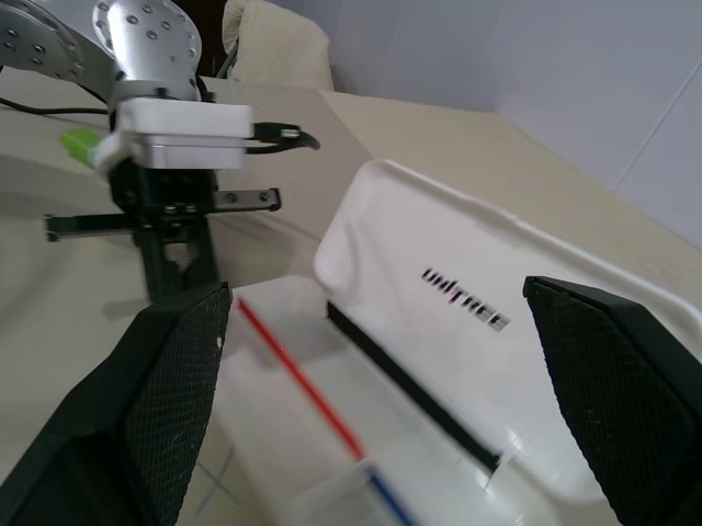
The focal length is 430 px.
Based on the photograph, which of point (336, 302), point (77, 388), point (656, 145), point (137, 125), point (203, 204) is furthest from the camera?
point (656, 145)

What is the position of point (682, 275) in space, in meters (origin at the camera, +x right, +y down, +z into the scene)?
(0.440, 0.017, 0.554)

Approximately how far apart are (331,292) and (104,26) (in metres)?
0.209

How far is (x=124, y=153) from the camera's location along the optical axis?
214 millimetres

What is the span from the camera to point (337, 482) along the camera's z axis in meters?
0.209

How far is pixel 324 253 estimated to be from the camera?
31.4cm

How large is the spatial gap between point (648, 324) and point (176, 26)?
0.285 meters

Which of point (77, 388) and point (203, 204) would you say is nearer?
point (77, 388)

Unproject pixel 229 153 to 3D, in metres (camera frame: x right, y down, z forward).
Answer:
(-0.054, -0.052, 0.205)

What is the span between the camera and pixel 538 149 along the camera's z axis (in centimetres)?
82.8

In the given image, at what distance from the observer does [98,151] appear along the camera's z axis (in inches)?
8.95

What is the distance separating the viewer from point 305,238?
377 millimetres

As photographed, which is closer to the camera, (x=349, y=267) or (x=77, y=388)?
(x=77, y=388)

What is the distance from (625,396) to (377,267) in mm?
224

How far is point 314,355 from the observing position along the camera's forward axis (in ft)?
0.869

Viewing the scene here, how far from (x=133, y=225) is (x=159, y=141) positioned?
0.254ft

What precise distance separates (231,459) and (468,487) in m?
0.123

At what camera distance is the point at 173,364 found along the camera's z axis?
70mm

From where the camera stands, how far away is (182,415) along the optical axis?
72 mm

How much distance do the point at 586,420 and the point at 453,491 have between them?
6.69 inches

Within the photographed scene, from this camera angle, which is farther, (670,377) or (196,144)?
(196,144)

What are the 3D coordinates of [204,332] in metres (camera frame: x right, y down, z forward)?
(-0.027, 0.014, 0.085)

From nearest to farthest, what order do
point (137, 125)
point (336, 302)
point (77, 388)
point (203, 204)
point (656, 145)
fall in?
point (77, 388) < point (137, 125) < point (203, 204) < point (336, 302) < point (656, 145)
